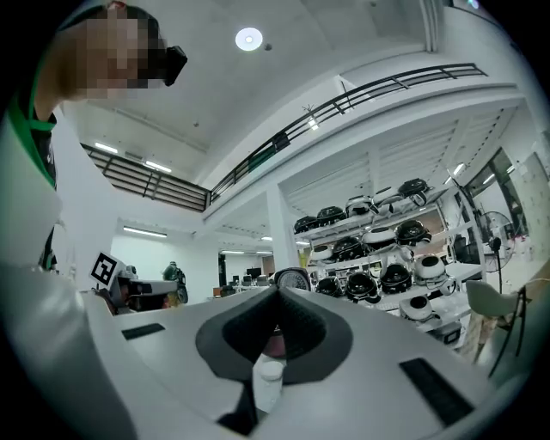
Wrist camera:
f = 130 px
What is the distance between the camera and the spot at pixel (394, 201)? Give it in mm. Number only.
1006

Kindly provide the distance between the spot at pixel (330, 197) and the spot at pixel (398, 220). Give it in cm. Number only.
174.1

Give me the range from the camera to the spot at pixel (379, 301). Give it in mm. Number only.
897

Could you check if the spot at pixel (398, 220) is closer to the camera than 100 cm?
No

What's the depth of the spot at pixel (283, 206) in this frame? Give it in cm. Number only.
180.0

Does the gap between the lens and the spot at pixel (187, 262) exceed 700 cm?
No

